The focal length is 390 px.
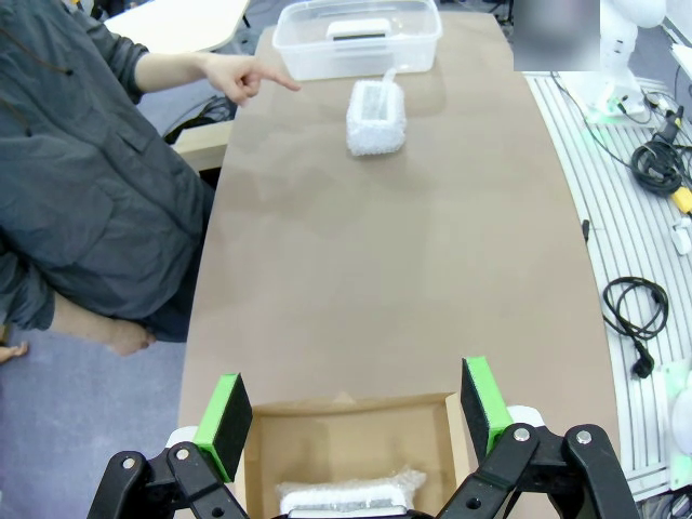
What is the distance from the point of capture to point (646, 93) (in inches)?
32.42

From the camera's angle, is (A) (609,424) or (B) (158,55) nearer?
(A) (609,424)

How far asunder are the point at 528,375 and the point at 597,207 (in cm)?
45.3

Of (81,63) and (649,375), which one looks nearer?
(81,63)

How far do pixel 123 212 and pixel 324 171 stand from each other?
342 mm

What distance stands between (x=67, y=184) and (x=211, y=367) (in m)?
0.342

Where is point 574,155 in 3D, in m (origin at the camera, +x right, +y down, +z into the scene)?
(0.506, -0.248, 0.759)

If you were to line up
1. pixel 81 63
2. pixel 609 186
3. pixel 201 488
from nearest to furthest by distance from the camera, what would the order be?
pixel 201 488 → pixel 81 63 → pixel 609 186

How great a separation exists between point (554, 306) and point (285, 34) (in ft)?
2.347

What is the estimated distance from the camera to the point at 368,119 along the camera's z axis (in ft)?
1.935

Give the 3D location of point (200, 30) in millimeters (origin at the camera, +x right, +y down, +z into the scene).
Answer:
(-430, -680, 940)

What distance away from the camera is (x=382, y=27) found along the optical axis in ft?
2.315

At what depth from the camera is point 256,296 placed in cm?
55.4

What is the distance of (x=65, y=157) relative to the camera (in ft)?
1.481

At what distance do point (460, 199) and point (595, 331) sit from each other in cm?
28.4

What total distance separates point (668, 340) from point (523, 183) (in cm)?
42.3

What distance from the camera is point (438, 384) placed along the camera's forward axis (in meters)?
0.471

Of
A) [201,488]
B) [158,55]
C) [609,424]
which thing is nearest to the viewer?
[201,488]

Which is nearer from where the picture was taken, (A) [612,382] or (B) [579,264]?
(A) [612,382]

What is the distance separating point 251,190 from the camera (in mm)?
642

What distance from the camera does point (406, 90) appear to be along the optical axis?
70.8 centimetres

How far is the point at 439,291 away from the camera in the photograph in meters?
0.525

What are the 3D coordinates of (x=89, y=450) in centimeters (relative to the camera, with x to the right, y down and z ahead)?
(-117.5, 83.4, 135.8)
